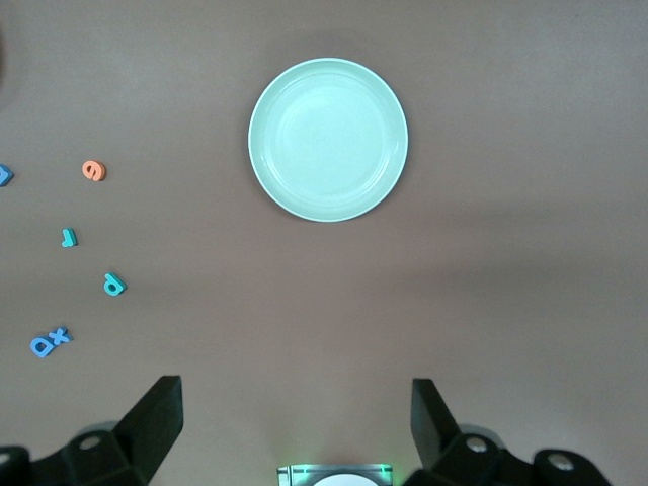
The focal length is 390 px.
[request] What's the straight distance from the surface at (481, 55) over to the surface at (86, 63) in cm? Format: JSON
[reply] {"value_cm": 49.0}
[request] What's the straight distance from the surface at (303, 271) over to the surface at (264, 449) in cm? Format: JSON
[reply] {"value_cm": 32.6}
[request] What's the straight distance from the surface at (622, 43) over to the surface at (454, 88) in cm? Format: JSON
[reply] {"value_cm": 20.6}
